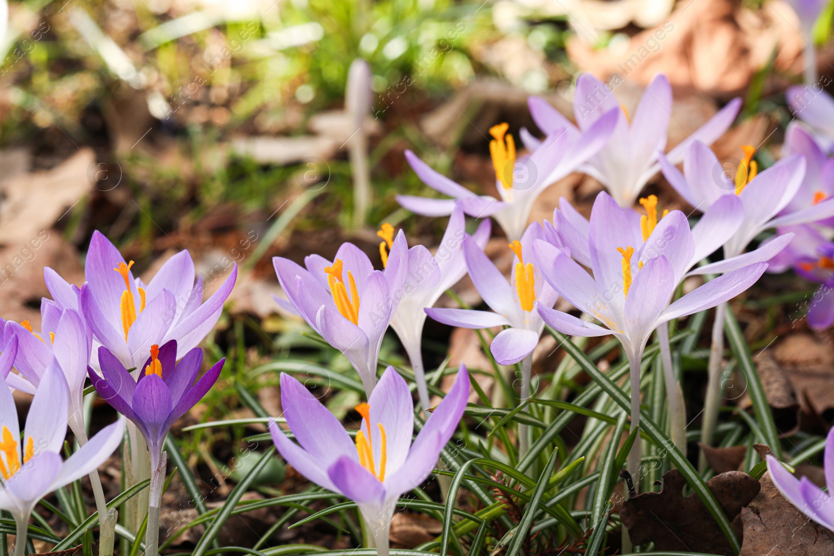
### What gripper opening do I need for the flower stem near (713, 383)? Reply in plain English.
I'd put it at 0.004 metres.

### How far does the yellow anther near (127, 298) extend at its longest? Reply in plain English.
It's 0.020 metres long.

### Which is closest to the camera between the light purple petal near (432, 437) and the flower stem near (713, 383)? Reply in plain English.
The light purple petal is the nearer one.

